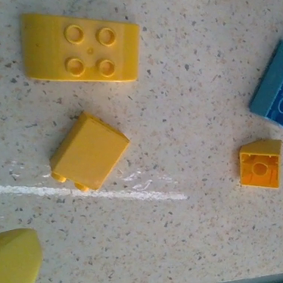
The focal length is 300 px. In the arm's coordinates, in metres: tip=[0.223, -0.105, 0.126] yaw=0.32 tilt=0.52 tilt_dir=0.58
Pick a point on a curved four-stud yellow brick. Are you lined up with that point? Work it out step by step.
Curved four-stud yellow brick: at (80, 48)
Going straight down, the gripper lands at: (103, 146)
Error right in the picture ≈ -0.008 m
Error up in the picture ≈ 0.056 m
Picture right, in the arm's axes = (cos(yaw), sin(yaw)) = (cos(0.32), sin(0.32)) = (0.949, 0.315)
Picture up, in the arm's axes = (-sin(yaw), cos(yaw)) = (-0.315, 0.949)
Move = error right * picture right + error up * picture up = -0.008 * (0.949, 0.315) + 0.056 * (-0.315, 0.949) = (-0.025, 0.051) m
Goal = tip + move = (0.223, -0.105) + (-0.025, 0.051) = (0.198, -0.054) m
Distance to move = sqrt((-0.025)^2 + 0.051^2) = 0.057 m
Lined up (within 0.02 m)? 0.057 >= 0.02, so no
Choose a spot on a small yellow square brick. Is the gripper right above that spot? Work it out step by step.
Small yellow square brick: at (260, 164)
Going straight down, the gripper lands at: (103, 146)
Error right in the picture ≈ 0.123 m
Error up in the picture ≈ -0.038 m
Picture right, in the arm's axes = (cos(yaw), sin(yaw)) = (cos(0.32), sin(0.32)) = (0.949, 0.315)
Picture up, in the arm's axes = (-sin(yaw), cos(yaw)) = (-0.315, 0.949)
Move = error right * picture right + error up * picture up = 0.123 * (0.949, 0.315) + (-0.038) * (-0.315, 0.949) = (0.129, 0.003) m
Goal = tip + move = (0.223, -0.105) + (0.129, 0.003) = (0.352, -0.102) m
Distance to move = sqrt(0.129^2 + 0.003^2) = 0.129 m
Lined up (within 0.02 m)? 0.129 >= 0.02, so no
